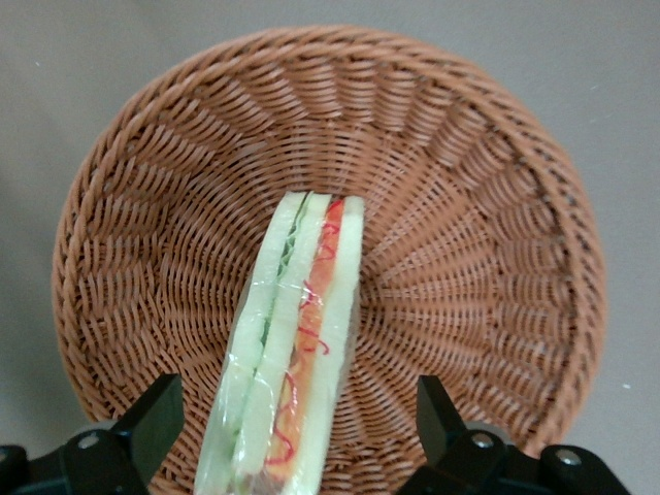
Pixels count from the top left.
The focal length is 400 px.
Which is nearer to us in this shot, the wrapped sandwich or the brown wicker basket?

wrapped sandwich

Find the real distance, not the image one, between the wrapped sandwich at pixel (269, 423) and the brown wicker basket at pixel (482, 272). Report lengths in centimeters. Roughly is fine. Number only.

15

